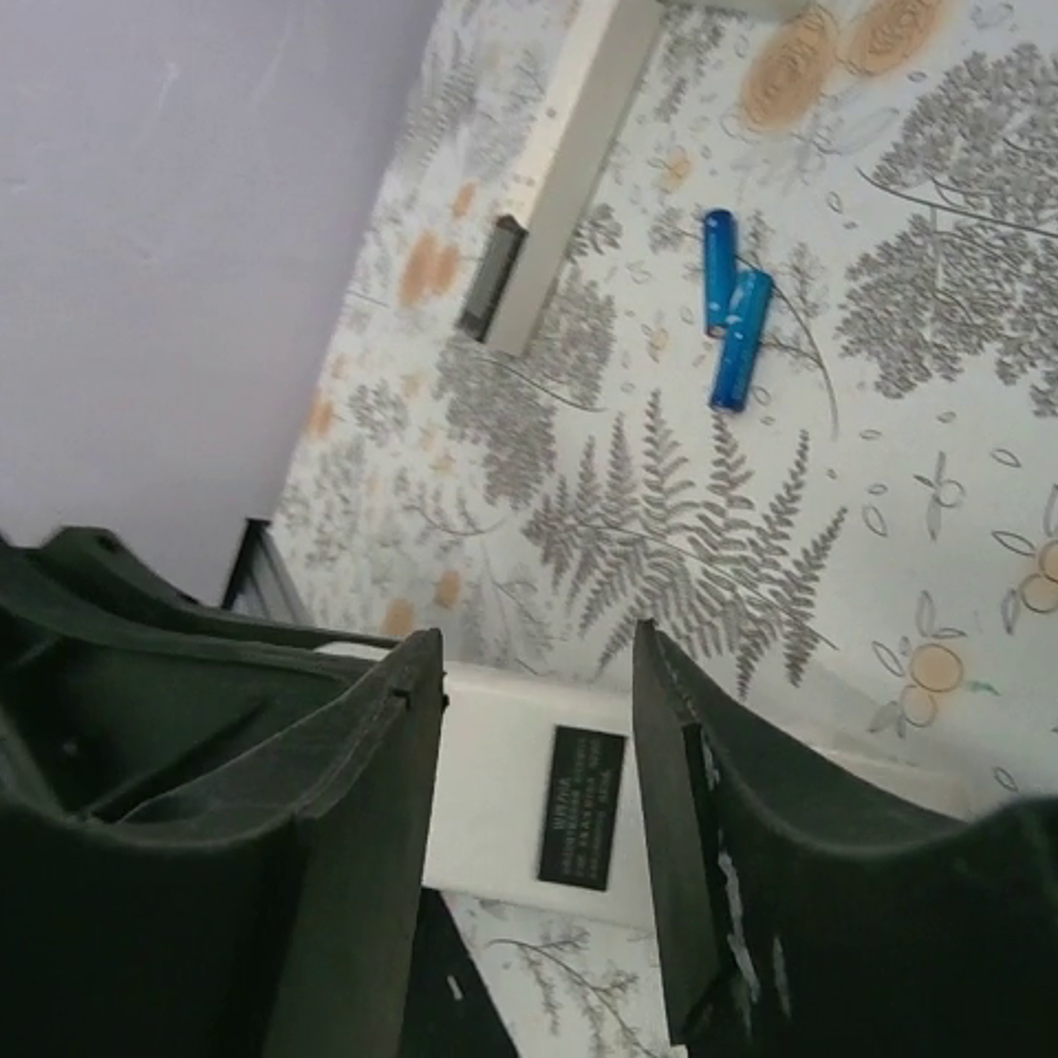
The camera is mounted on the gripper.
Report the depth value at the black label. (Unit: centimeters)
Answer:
19.8cm
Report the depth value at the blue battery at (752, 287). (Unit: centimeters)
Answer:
26.3cm
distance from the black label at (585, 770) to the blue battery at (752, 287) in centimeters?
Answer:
15.4cm
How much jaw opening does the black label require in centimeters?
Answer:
1.6cm
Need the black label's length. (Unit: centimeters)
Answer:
3.6cm
